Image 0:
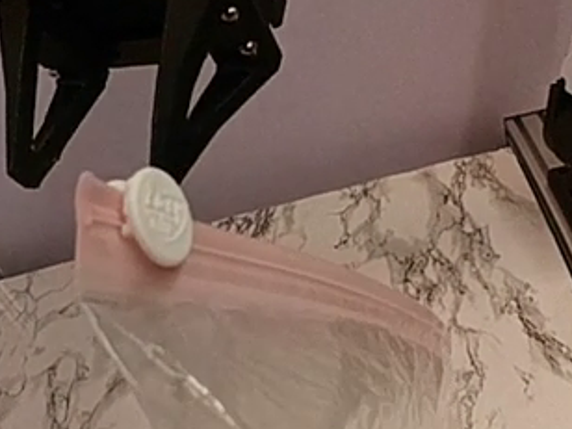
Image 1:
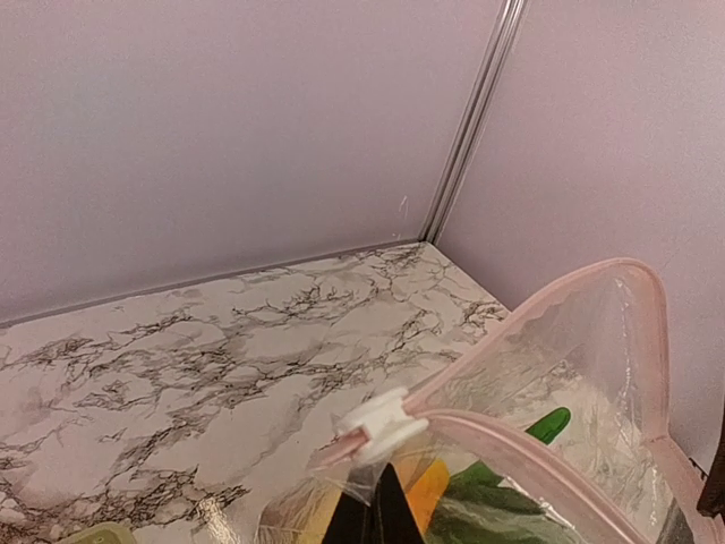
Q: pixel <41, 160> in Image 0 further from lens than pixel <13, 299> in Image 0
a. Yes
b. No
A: b
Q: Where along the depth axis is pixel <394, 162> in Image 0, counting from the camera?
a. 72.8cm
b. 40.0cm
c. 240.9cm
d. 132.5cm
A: a
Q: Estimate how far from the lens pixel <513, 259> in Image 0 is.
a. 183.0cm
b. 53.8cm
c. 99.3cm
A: b
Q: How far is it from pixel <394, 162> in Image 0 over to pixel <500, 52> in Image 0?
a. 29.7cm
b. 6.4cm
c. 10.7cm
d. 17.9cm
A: d
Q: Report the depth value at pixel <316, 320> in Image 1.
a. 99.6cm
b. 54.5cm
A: b
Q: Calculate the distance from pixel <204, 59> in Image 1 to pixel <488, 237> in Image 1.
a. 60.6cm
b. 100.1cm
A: a
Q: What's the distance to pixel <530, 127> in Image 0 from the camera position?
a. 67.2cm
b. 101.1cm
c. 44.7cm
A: a
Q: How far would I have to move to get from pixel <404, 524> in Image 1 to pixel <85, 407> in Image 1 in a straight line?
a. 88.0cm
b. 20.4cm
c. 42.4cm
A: c
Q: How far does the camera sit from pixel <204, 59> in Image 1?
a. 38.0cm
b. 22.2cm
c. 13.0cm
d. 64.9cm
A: a
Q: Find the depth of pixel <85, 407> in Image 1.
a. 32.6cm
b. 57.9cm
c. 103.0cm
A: a
